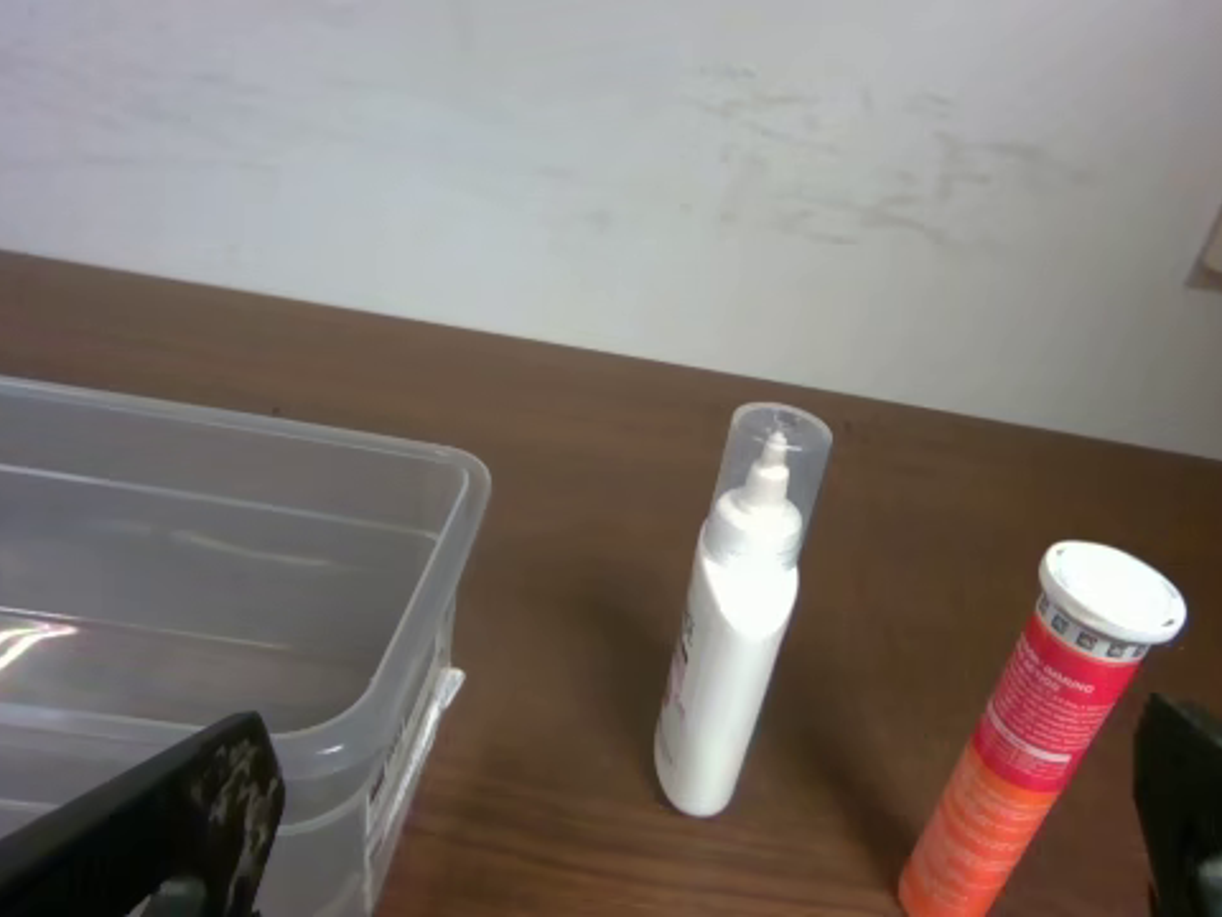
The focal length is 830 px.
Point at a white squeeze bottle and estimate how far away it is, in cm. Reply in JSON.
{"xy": [744, 571], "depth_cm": 23.7}
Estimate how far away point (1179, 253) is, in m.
0.56
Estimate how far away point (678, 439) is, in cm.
52.2
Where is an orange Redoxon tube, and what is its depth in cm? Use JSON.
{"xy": [1113, 612], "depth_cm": 19.4}
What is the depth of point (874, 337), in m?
0.60
